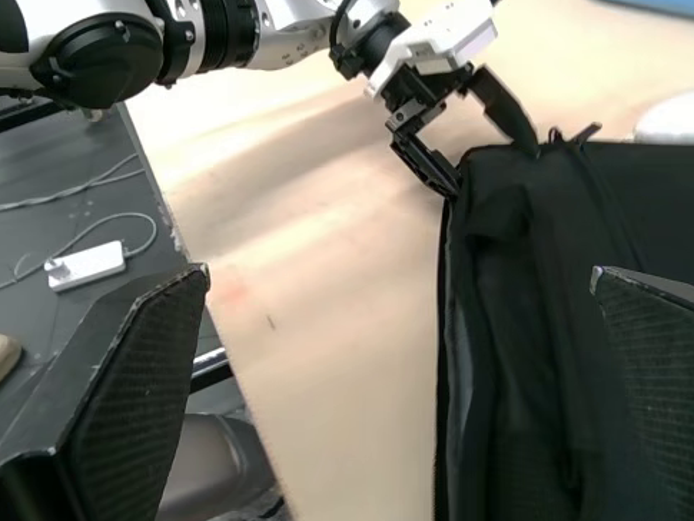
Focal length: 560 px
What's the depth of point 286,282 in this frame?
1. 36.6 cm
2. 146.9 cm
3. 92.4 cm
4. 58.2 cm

1

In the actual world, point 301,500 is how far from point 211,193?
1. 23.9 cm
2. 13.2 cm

1

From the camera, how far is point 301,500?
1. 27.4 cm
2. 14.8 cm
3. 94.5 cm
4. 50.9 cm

1

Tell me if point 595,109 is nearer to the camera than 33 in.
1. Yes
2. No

1

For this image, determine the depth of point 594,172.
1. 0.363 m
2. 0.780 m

1

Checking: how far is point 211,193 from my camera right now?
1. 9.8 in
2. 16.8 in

2

